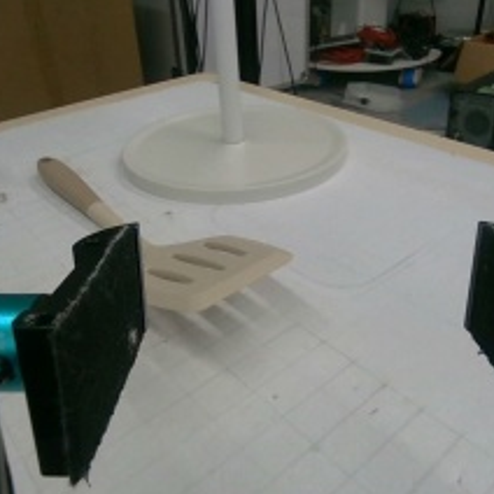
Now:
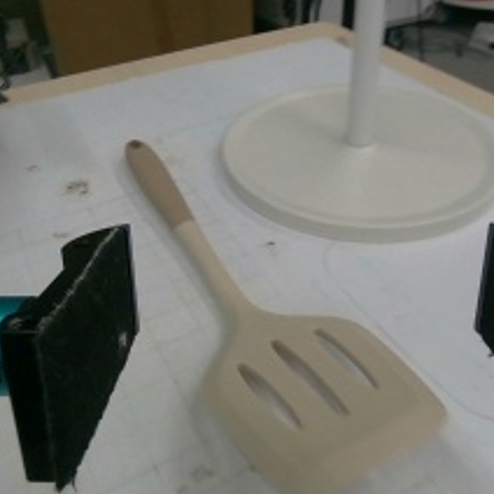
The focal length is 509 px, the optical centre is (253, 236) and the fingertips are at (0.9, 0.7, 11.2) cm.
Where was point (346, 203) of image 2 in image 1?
[226, 178]
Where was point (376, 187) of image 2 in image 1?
[249, 166]
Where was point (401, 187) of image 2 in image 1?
[268, 163]
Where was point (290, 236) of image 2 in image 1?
[183, 207]
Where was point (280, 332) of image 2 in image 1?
[178, 250]
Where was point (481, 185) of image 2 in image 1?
[329, 155]
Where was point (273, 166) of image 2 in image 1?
[166, 162]
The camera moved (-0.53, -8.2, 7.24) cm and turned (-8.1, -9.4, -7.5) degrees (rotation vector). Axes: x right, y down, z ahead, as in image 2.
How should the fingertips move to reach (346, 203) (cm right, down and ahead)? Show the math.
Match in image 1: (226, 178)
Lens distortion: small
With the camera's turn undone = (226, 178) rotated by (8.1, 9.4, 7.5) degrees = (323, 105)
Shift in y = 105 - 203 = -98 px
Pixels from centre = 105 - 236 = -131 px
Depth = (focal length * move down - pixels from centre * move ahead) / shift = (509 * (-8.2) - (-131) * 7.24) / (-98) = (-4173.8 - (-948.44)) / (-98) = -3225.36 / (-98) = 32.9 cm
Right of the camera = (x - centre x) * depth / focal length = (346 - 253) * 32.9 / 509 = 6.0 cm
Down from the camera = (y - centre y) * depth / focal length = (203 - 236) * 32.9 / 509 = -2.1 cm
Offset = (right, down, depth) - fingertips = (6.0, -2.1, 32.9) - (0.9, 0.7, 11.2) = (5.1, -2.8, 21.7) cm
If I closed now, would that point be between the fingertips? no
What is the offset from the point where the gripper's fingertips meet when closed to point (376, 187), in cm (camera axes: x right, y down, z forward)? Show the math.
Match in image 1: (249, 166)
Lens distortion: small
With the camera's turn undone = (249, 166) rotated by (8.1, 9.4, 7.5) degrees = (349, 95)
Shift in y = 95 - 187 = -92 px
Pixels from centre = 95 - 236 = -141 px
Depth = (focal length * move down - pixels from centre * move ahead) / shift = (509 * (-8.2) - (-141) * 7.24) / (-92) = (-4173.8 - (-1020.84)) / (-92) = -3152.96 / (-92) = 34.3 cm
Right of the camera = (x - centre x) * depth / focal length = (376 - 253) * 34.3 / 509 = 8.3 cm
Down from the camera = (y - centre y) * depth / focal length = (187 - 236) * 34.3 / 509 = -3.3 cm
Offset = (right, down, depth) - fingertips = (8.3, -3.3, 34.3) - (0.9, 0.7, 11.2) = (7.4, -4.0, 23.1) cm
If I closed now, would that point be between the fingertips? no
